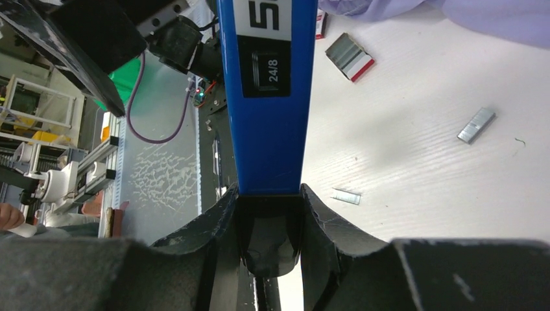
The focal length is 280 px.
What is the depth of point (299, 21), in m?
0.08
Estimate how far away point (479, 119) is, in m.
0.28
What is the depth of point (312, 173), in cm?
39.4
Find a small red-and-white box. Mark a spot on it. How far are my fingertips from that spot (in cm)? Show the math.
Where the fingertips would meet: pixel (270, 188), depth ≈ 15.0 cm
Small red-and-white box: pixel (351, 57), depth ≈ 38.3 cm
Forward = object depth - fingertip depth = 38.3 - 15.0 = 23.3 cm
Right of the fingertips ≈ 10.8 cm
Down from the fingertips ≈ -15.2 cm
Total distance = √(forward² + right² + down²) = √(23.3² + 10.8² + (-15.2)²) = 29.8 cm
